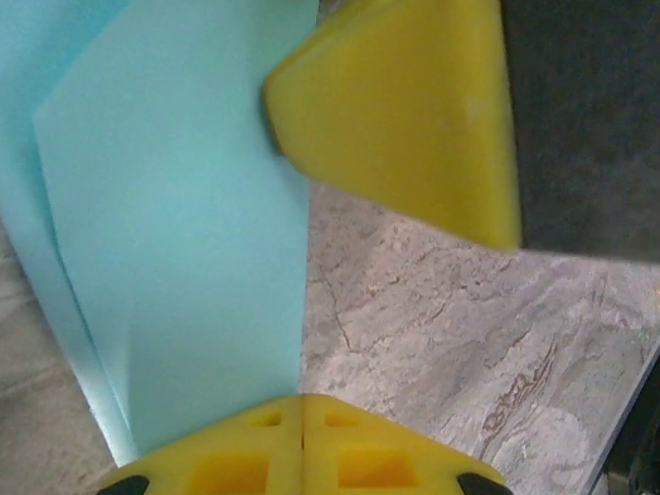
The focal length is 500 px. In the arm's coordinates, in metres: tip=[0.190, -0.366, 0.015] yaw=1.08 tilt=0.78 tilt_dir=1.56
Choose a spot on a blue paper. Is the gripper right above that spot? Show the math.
Blue paper: at (0, 10)
Spot straight below the gripper: (288, 418)
Error right in the image ≈ -0.046 m
Error up in the image ≈ 0.065 m
Image right, in the arm's axes = (cos(yaw), sin(yaw)) = (cos(1.08), sin(1.08)) = (0.471, 0.882)
Image up, in the arm's axes = (-sin(yaw), cos(yaw)) = (-0.882, 0.471)
Move = error right × image right + error up × image up = -0.046 × (0.471, 0.882) + 0.065 × (-0.882, 0.471) = (-0.079, -0.010) m
Goal = tip + move = (0.190, -0.366) + (-0.079, -0.010) = (0.111, -0.376) m
Distance to move = √((-0.079)² + (-0.010)²) = 0.080 m
Lined up (within 0.02 m)? 0.080 ≥ 0.02, so no
